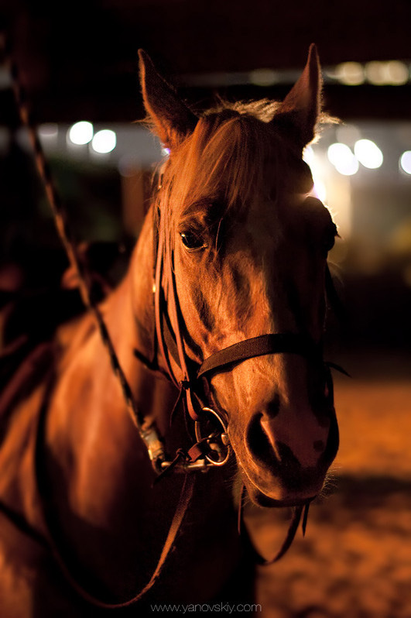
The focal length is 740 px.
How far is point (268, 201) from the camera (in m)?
0.92
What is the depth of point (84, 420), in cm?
123.9
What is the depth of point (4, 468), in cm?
132.6
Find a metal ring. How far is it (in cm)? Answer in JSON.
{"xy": [221, 440], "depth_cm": 99.4}
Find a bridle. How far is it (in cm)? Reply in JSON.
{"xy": [212, 362], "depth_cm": 92.3}
